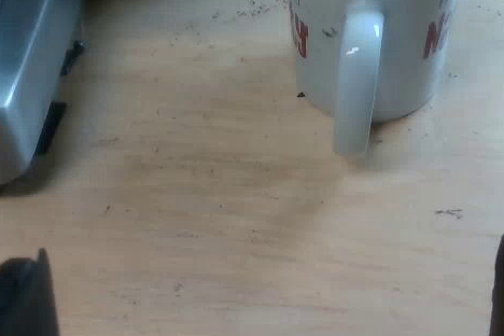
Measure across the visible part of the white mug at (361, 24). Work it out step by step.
True size: about 7.4 cm
Edge pixels: (291, 24), (449, 24)
Size in the image = 449 - 291 = 158 px
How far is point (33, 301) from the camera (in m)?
0.096
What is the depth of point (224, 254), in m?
0.301
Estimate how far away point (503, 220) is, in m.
0.300
